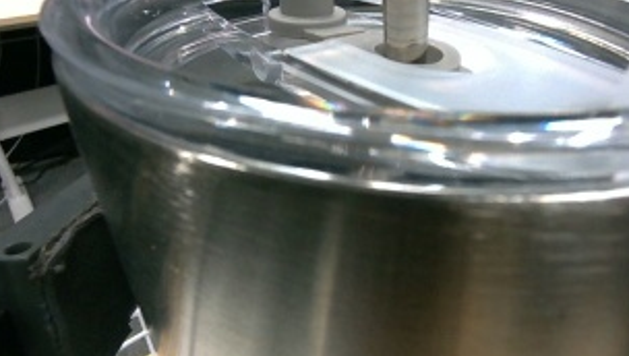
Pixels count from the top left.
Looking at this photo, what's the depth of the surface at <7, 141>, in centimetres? 187.5 centimetres
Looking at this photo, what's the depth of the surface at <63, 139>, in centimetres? 205.9 centimetres
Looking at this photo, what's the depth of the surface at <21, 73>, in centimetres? 183.5 centimetres
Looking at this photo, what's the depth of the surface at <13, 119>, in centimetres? 168.8 centimetres
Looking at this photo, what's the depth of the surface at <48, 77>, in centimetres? 191.1 centimetres
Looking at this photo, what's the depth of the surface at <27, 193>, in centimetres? 182.6 centimetres
